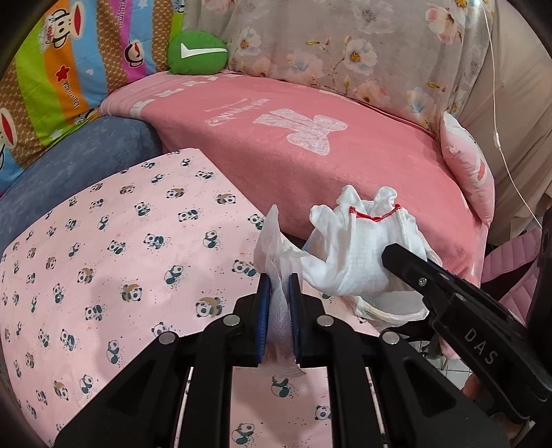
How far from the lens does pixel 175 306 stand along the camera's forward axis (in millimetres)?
235

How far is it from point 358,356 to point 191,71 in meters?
1.263

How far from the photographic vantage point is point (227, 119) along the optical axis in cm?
49.4

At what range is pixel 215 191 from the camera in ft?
1.250

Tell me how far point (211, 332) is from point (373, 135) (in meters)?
0.694

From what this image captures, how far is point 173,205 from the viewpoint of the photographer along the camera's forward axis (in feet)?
1.127

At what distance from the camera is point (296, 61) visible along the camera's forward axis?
806 mm

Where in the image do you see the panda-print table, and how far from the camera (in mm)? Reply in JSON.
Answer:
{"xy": [114, 255], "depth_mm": 258}

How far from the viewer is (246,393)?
0.181m

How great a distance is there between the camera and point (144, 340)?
0.643 feet

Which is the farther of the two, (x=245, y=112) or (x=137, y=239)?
(x=245, y=112)

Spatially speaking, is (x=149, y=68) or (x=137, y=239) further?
(x=149, y=68)

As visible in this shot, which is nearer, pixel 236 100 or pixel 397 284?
pixel 397 284

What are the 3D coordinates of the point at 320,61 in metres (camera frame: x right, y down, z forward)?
(0.201, -0.753, 0.755)

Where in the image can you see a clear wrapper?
[276,248]

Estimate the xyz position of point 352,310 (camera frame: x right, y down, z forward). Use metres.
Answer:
(0.106, 0.121, 0.265)

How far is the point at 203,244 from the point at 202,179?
0.156m

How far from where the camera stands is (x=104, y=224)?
289mm

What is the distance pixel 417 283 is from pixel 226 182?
37.3 cm
